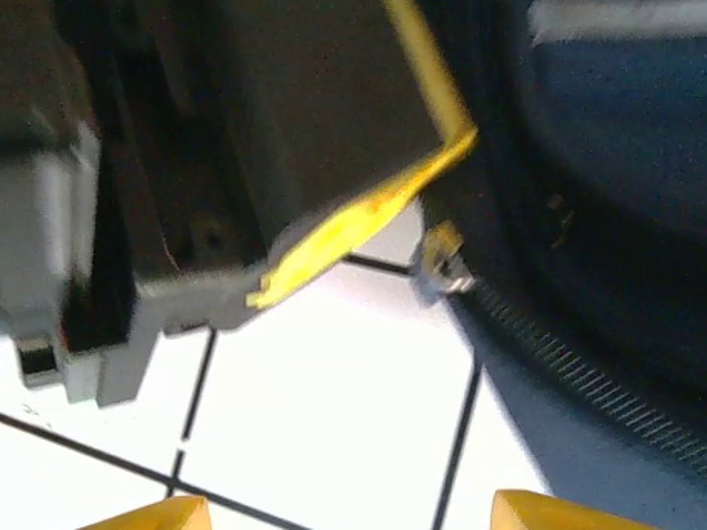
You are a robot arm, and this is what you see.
Prompt: how far away is the surface at x=401, y=258 from the surface at x=45, y=478
Use m. Number only.
Response: 0.170

Prompt: how far away is the surface at x=234, y=467 from the surface at x=80, y=288
Use m. Number only.
Response: 0.154

Prompt: how far away is the surface at x=420, y=337 from the surface at x=188, y=500
Use m. Number only.
Response: 0.139

Prompt: Estimate depth: the surface at x=234, y=467. Use m. Number only.
Response: 0.222

Prompt: Can you tell how far the surface at x=45, y=478 is from the camera (m)? Number only.
Response: 0.239

Prompt: Depth estimate for the surface at x=194, y=520, please. Use m. Number only.
Response: 0.082

